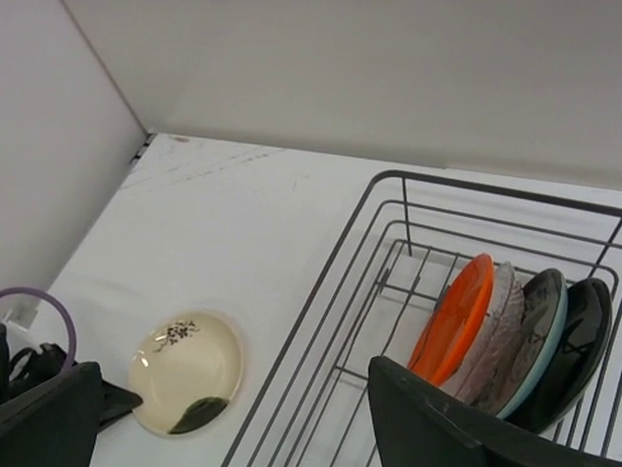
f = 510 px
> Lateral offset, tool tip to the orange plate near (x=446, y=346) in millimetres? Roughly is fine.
165 right
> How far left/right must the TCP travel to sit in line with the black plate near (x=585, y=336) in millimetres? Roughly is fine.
241 right
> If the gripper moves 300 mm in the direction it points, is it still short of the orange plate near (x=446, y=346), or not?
No.
